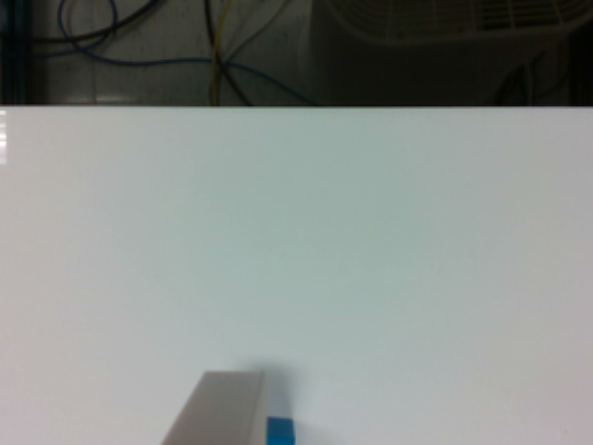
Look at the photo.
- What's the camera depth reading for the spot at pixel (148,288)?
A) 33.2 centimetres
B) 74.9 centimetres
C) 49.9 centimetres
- A
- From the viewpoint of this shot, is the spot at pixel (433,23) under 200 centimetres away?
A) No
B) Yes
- B
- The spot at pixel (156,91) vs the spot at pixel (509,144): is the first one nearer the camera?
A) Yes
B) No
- B
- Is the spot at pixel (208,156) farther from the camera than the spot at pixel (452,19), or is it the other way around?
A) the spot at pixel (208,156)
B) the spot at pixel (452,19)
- B
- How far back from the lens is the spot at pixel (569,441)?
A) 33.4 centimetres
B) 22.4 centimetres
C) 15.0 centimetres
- A
